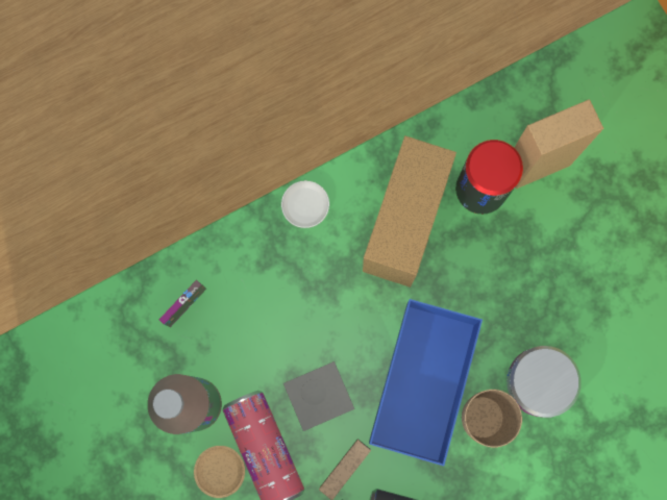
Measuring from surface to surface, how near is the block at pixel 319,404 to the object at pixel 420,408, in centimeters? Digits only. 2.7
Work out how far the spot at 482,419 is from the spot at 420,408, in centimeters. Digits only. 7.5
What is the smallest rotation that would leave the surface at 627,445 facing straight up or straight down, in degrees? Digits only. 0
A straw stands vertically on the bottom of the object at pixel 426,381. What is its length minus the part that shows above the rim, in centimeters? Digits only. 6.6
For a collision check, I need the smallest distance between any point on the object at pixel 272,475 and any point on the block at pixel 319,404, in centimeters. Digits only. 2.7
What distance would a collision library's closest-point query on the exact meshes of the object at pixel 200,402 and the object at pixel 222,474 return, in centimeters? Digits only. 2.3
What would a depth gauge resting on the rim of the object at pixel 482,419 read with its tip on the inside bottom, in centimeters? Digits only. 9.3
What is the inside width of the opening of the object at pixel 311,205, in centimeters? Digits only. 5.8
